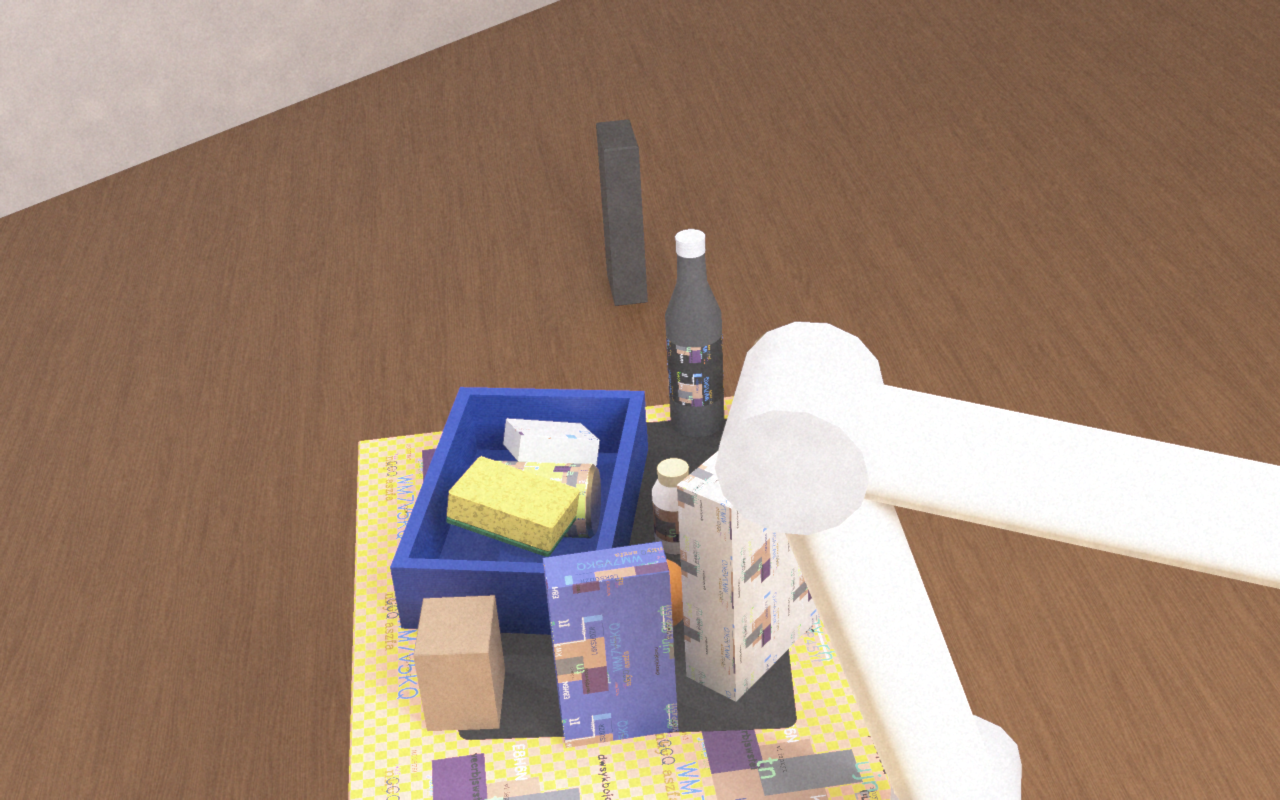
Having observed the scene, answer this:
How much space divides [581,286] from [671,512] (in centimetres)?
237.4

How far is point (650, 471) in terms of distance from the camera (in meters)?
1.639

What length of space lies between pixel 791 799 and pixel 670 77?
12.844ft

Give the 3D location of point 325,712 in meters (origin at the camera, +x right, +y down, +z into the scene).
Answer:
(-0.539, 0.535, 2.641)

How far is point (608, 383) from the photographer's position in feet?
11.333

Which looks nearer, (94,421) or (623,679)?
(623,679)

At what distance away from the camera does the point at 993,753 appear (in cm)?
108.6

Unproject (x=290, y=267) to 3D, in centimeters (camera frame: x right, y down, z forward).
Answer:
(-90.5, -34.3, 399.3)

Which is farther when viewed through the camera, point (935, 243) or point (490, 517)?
point (935, 243)

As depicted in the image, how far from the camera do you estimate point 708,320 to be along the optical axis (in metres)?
1.613

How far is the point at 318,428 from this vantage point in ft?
11.044

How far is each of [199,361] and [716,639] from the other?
2.570m

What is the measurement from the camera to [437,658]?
4.238ft

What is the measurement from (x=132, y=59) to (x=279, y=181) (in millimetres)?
557

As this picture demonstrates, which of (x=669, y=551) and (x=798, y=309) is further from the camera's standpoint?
(x=798, y=309)

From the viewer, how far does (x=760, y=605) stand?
1327 mm

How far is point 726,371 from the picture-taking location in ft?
11.384
